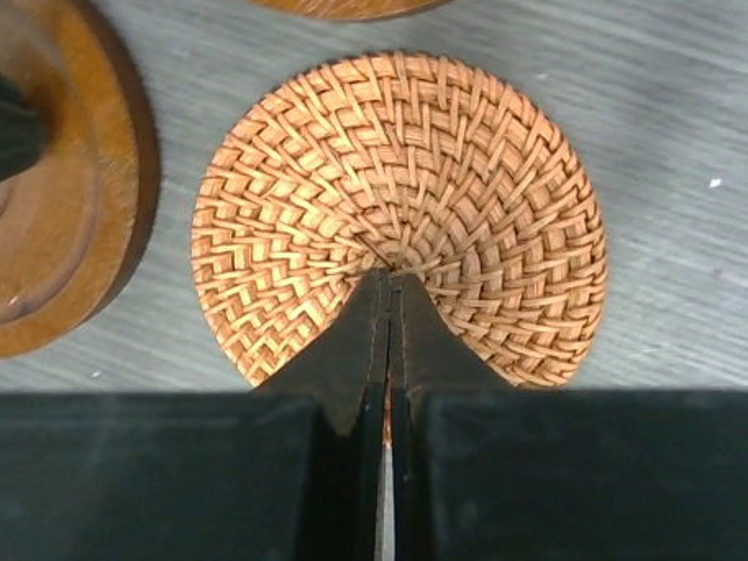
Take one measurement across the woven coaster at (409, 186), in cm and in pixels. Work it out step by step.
Actual size ≈ 9.5 cm
Opposite edges: (194, 217), (601, 219)
Size in pixels = √((601 - 194)² + (219 - 217)²) = 407 px
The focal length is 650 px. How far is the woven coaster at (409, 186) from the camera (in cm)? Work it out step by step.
Distance from the camera = focal length × actual size / size in pixels = 650 × 9.5 / 407 = 15.2 cm
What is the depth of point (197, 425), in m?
0.033
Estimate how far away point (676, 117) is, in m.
0.140
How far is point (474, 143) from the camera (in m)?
0.143
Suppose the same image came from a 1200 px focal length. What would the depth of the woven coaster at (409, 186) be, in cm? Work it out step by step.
Distance from the camera = focal length × actual size / size in pixels = 1200 × 9.5 / 407 = 28.0 cm
